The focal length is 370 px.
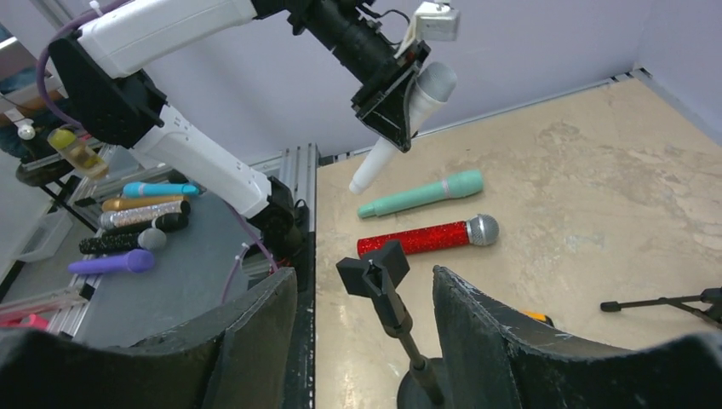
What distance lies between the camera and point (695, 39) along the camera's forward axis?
63.5 cm

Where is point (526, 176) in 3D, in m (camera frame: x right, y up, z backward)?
(0.288, 0.059, -0.668)

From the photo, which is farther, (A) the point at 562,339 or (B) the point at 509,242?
(B) the point at 509,242

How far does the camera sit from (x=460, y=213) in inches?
25.92

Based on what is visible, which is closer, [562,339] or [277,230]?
[562,339]

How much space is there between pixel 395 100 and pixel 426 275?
0.290m

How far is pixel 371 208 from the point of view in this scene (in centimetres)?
69.2

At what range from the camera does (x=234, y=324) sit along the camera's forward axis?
8.4 centimetres

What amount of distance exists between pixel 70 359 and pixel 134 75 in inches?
20.33

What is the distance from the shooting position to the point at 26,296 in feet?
6.905

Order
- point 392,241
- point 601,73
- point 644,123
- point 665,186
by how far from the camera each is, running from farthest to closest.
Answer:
point 601,73 → point 644,123 → point 665,186 → point 392,241

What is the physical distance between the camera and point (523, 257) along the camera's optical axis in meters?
0.568

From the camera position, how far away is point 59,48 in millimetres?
371

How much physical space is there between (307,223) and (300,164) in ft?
0.630

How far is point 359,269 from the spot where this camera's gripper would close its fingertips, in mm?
107

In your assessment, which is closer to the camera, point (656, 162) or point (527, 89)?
point (656, 162)

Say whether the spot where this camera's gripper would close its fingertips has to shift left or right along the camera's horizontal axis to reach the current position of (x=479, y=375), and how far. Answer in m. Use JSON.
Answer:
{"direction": "right", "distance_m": 0.028}

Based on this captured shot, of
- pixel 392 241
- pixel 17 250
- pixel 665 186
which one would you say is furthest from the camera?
pixel 17 250

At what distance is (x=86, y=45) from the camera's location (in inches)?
15.09

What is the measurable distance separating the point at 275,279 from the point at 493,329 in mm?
73

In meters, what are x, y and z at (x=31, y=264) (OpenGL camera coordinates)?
(-2.127, -0.347, -2.307)

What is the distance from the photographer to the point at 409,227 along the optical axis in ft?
2.196

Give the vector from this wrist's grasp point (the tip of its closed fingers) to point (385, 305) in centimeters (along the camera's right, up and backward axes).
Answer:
(1.2, -3.1, -7.1)

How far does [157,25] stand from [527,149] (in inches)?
24.68

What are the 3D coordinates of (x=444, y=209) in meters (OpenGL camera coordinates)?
(0.139, 0.001, -0.675)

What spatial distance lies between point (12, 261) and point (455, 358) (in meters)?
3.139

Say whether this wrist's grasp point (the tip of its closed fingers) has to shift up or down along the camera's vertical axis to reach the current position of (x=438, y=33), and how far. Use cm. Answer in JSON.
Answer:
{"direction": "up", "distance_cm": 21.2}
